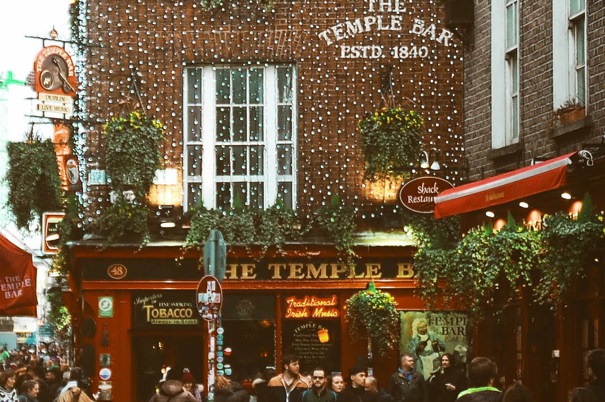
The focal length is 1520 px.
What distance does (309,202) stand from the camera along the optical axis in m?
26.8

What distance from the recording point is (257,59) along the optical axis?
27.0 metres

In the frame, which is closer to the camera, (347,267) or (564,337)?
(564,337)

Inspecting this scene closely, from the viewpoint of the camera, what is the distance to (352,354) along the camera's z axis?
26793 mm

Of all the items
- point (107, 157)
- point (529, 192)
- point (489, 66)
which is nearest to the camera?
point (529, 192)

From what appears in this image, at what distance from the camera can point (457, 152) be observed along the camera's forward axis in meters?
27.1

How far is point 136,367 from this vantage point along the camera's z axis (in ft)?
87.6

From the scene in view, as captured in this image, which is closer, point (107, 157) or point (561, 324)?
point (561, 324)

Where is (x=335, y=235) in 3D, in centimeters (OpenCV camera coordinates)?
(57, 60, 2616)

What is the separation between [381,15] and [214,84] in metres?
3.20

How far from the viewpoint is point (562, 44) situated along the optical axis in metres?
18.7

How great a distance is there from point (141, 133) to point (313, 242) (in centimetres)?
352

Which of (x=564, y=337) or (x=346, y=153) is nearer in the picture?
(x=564, y=337)

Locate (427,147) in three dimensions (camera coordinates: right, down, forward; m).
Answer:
(2.22, -0.94, 27.06)

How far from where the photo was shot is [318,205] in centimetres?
2673

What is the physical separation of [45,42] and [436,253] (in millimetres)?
10627

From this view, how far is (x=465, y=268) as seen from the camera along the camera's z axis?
60.6 feet

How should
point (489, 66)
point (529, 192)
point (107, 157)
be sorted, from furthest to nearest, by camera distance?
point (107, 157)
point (489, 66)
point (529, 192)

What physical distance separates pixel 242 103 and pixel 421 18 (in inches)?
139

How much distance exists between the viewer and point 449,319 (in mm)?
26576

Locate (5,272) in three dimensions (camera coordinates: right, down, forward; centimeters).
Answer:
(-566, 136, 2883)

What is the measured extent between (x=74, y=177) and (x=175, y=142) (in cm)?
293

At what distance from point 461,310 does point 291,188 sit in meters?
6.98
